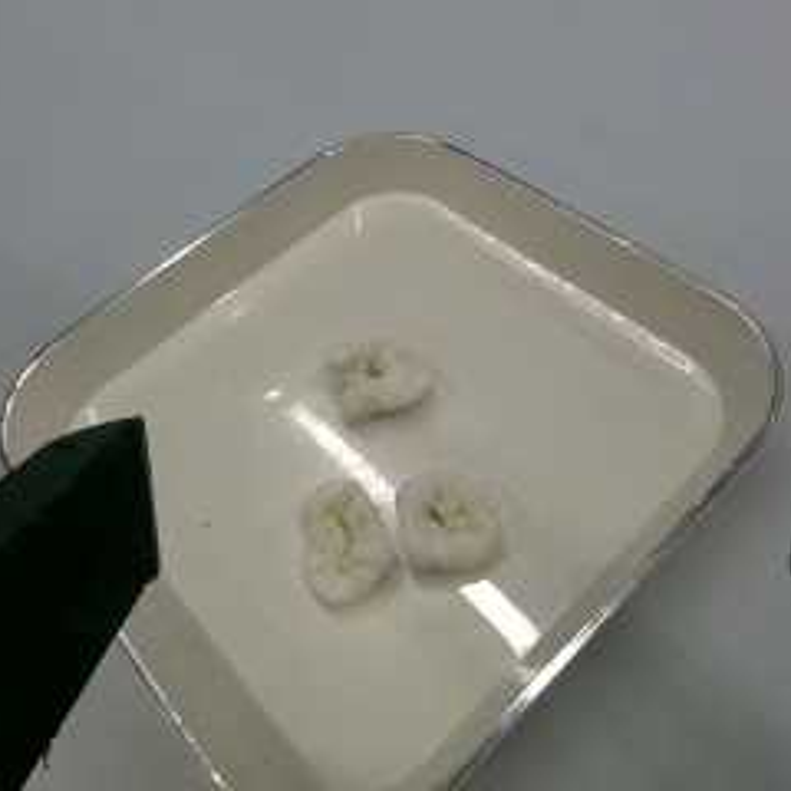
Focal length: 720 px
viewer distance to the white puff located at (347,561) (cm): 15.7
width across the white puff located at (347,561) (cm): 1.9
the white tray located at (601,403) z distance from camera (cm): 17.6
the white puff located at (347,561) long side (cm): 2.7
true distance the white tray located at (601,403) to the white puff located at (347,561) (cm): 7.2
